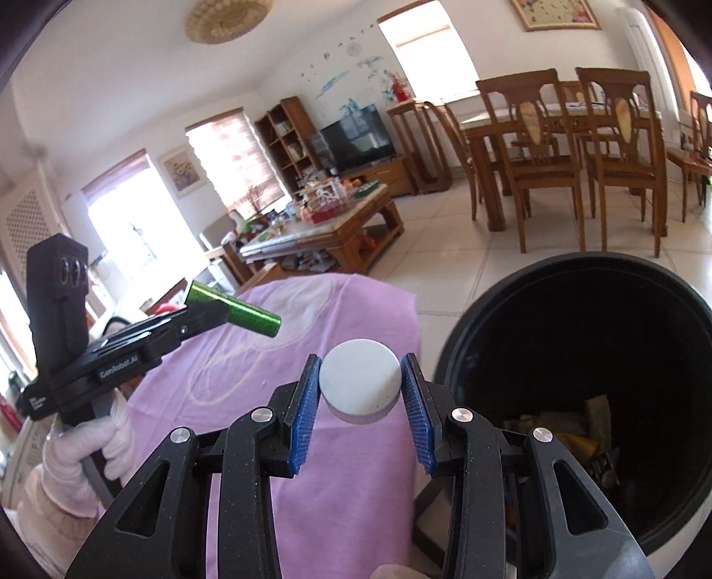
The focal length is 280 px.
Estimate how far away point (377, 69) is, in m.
2.571
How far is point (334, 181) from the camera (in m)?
2.049
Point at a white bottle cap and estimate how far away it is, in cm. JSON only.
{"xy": [359, 385], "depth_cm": 11.0}
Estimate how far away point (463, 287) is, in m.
1.419
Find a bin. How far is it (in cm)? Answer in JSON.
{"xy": [481, 320], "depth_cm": 23.8}
